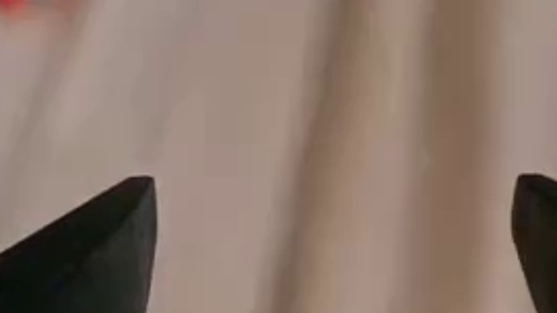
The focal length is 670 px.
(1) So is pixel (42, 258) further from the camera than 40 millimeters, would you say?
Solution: Yep.
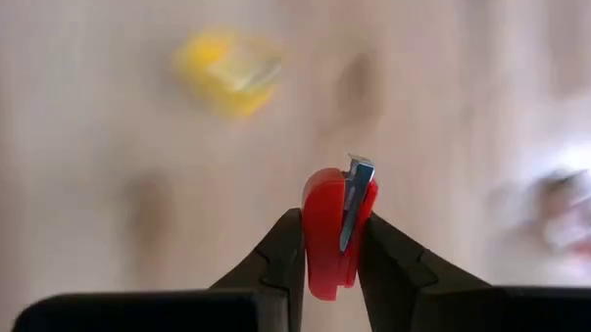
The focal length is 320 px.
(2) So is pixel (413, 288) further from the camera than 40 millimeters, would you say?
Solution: Yep.
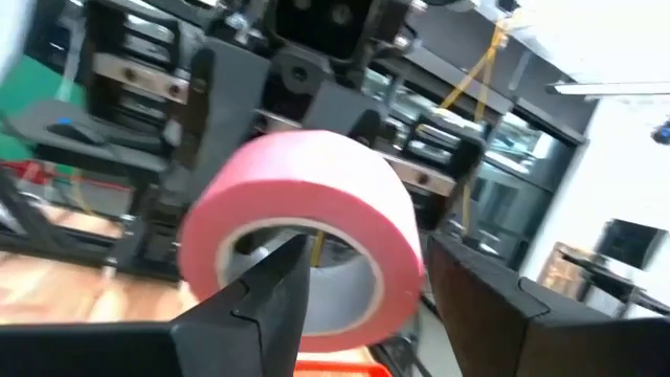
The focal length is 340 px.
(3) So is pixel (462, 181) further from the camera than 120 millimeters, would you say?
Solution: Yep.
